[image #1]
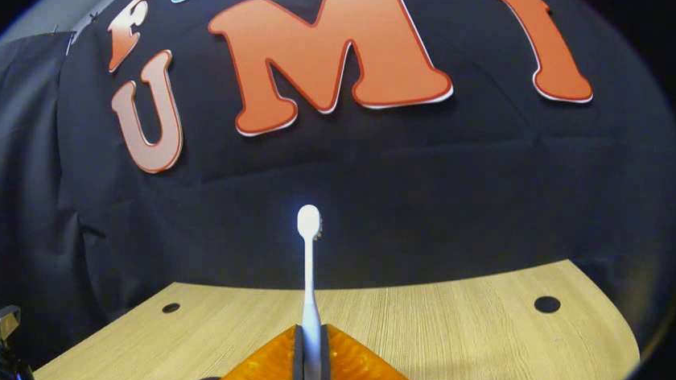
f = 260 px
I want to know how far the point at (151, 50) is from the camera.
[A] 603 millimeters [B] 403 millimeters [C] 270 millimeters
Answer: B
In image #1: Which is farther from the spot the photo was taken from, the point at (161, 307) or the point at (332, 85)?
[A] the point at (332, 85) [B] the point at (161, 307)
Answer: B
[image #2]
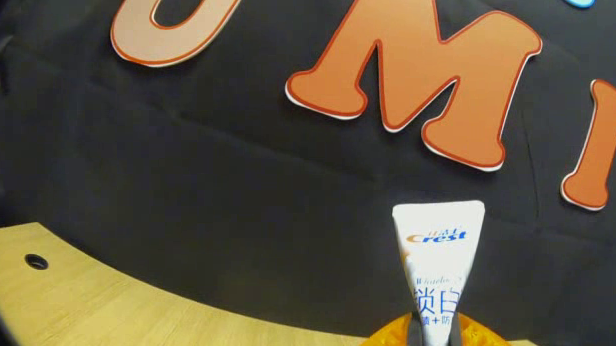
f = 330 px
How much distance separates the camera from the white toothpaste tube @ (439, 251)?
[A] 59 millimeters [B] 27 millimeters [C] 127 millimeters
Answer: C
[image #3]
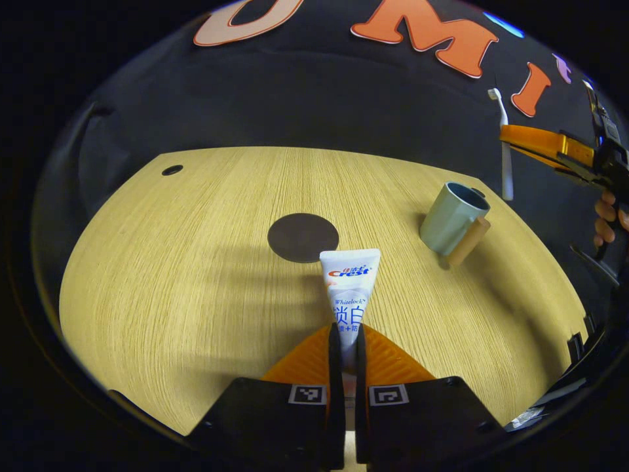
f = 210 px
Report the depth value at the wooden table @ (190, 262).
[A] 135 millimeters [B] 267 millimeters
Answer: B
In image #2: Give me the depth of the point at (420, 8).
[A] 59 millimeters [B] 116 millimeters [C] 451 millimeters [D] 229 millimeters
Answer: C
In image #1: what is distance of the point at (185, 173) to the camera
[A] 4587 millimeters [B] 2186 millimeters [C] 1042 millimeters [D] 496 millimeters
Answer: D
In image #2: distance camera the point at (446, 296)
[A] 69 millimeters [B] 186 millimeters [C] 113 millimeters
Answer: C
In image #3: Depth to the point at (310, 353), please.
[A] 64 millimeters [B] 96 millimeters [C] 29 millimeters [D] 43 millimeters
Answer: B
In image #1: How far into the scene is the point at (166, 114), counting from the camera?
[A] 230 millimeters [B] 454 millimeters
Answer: B
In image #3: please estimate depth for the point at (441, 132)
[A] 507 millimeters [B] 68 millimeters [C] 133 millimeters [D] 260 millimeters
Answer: A
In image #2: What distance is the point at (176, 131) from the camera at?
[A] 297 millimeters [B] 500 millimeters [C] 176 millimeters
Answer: B
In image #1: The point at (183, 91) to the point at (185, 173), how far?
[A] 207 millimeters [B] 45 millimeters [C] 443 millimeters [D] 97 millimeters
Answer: A
